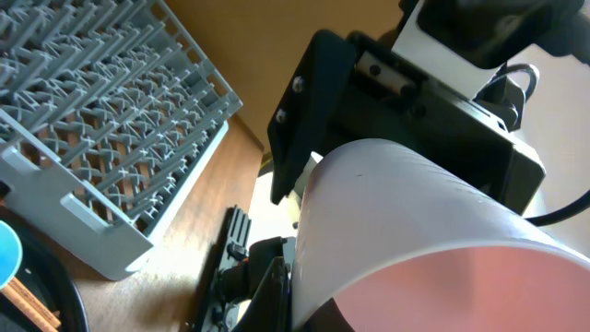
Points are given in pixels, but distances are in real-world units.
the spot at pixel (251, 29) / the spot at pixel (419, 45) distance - 69.6 centimetres
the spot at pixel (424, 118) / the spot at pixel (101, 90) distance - 52.5 centimetres
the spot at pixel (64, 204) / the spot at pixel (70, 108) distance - 17.5 centimetres
